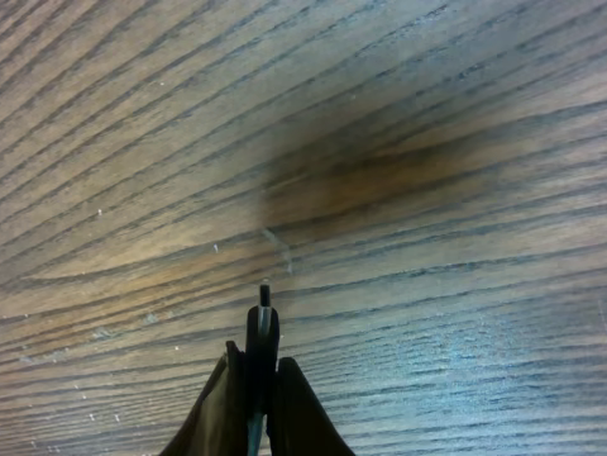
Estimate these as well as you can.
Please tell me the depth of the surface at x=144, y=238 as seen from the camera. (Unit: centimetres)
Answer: 14 centimetres
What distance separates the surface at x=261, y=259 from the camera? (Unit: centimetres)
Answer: 13 centimetres
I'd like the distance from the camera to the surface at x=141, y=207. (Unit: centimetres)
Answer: 14 centimetres
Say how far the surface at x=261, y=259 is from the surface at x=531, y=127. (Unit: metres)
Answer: 0.08 metres
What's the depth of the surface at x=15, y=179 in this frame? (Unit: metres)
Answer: 0.14 metres
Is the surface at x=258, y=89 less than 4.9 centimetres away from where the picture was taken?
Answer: no
